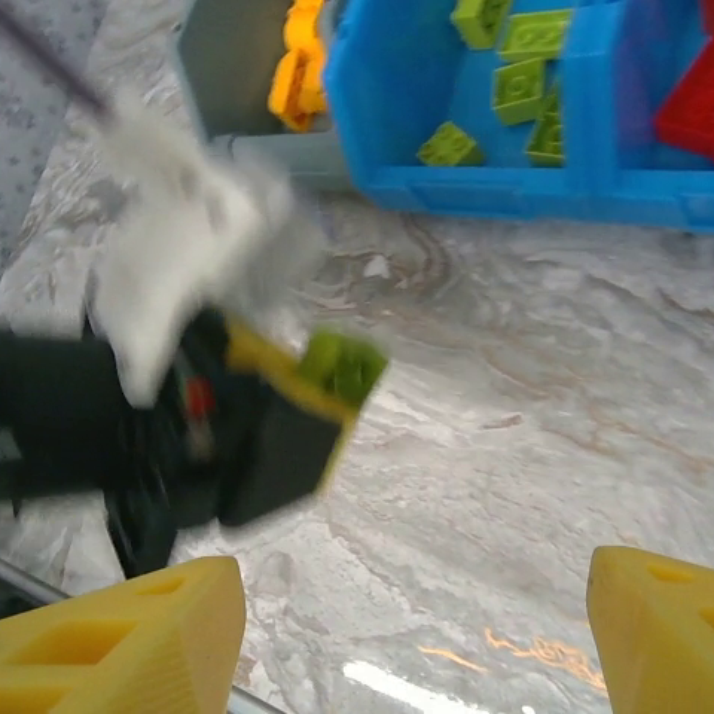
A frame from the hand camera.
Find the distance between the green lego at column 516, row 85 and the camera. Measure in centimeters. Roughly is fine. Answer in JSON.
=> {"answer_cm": 37}
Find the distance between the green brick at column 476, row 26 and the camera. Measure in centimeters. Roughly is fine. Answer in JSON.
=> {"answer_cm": 40}
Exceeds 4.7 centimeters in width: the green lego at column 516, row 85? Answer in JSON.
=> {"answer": false}
